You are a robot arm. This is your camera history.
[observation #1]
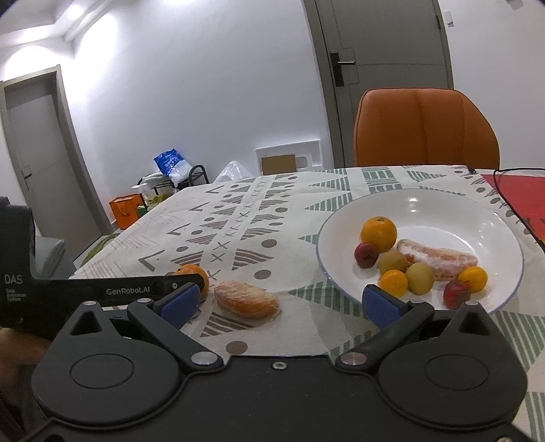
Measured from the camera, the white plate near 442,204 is 26cm away.
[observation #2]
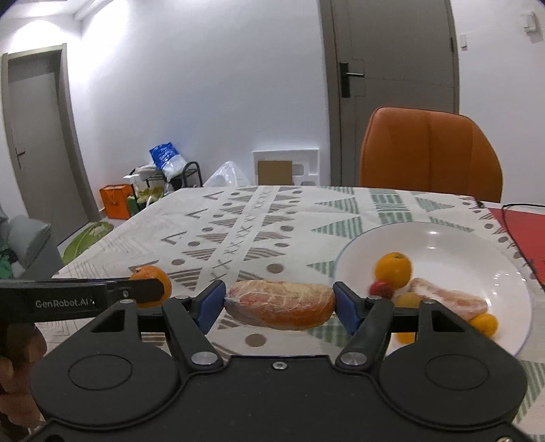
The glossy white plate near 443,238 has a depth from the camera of 25cm.
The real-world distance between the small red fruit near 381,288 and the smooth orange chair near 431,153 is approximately 63cm.
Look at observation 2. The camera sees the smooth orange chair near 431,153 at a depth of 65cm.
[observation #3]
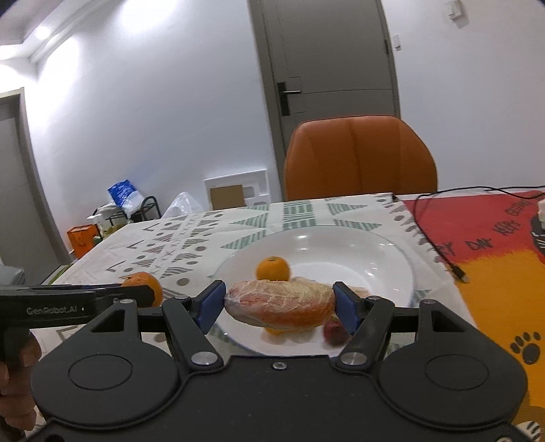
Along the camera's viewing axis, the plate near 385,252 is 27cm out.
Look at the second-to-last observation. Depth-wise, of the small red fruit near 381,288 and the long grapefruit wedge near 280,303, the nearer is the long grapefruit wedge.
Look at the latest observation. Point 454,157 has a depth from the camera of 94cm.
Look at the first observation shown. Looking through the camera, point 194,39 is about 140cm away.
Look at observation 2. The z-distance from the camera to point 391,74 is 126cm.
